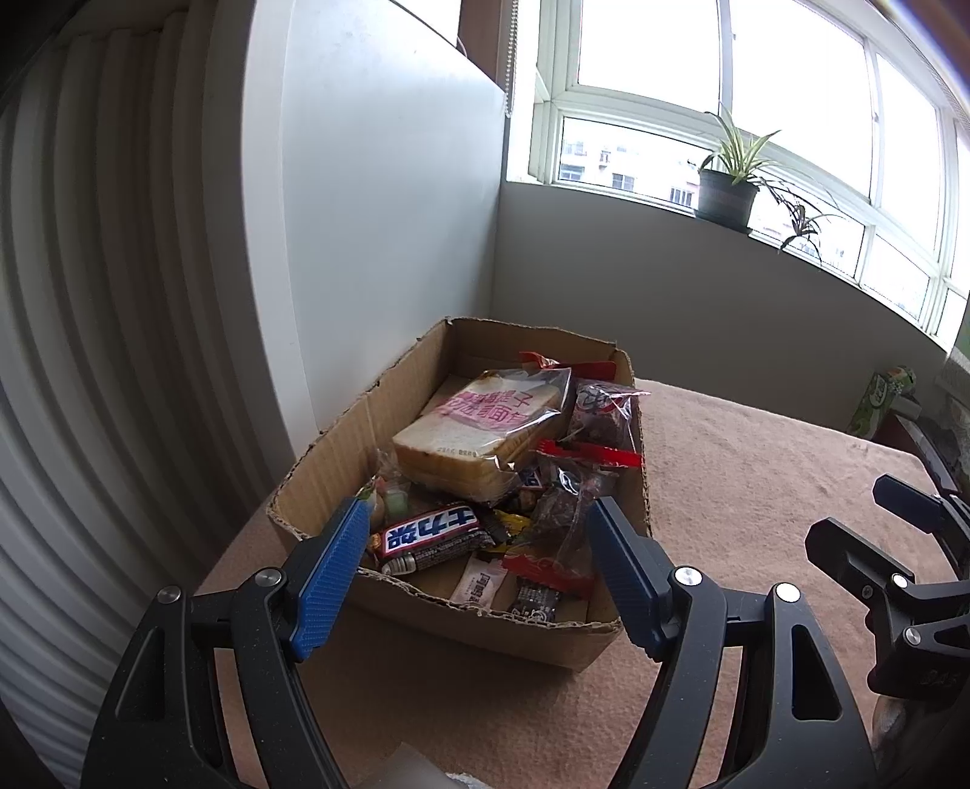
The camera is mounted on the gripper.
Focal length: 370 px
the bagged sliced bread loaf breadth - 115 mm.
